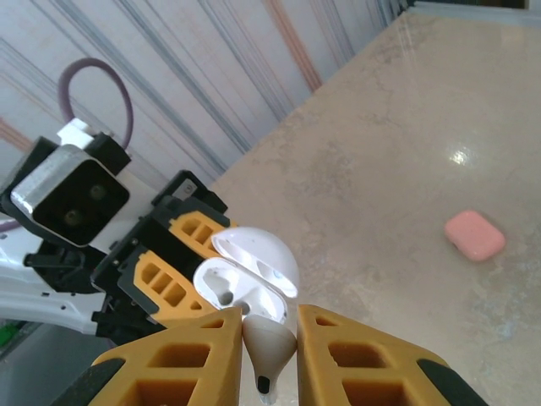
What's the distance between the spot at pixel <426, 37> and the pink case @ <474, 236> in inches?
17.7
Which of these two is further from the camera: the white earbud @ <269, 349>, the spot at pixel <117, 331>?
spot at pixel <117, 331>
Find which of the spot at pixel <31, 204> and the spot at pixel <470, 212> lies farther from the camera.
spot at pixel <470, 212>
